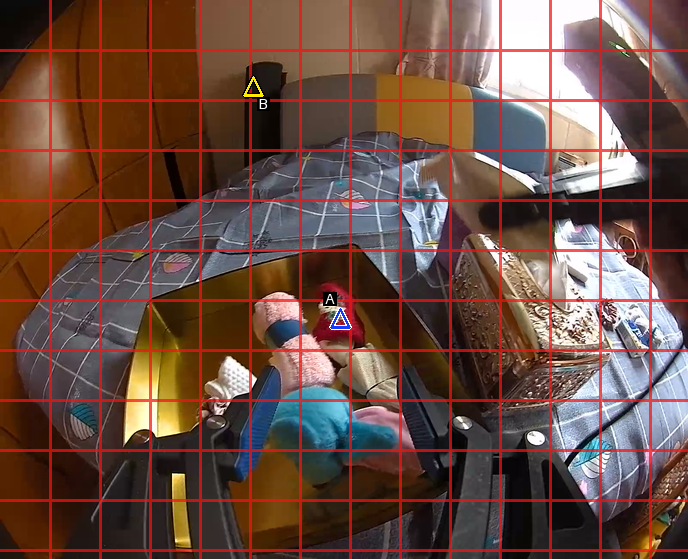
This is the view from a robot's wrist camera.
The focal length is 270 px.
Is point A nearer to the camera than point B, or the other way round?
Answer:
It looks like point A is nearer.
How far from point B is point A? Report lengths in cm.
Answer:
Estimated: 115.3 cm.
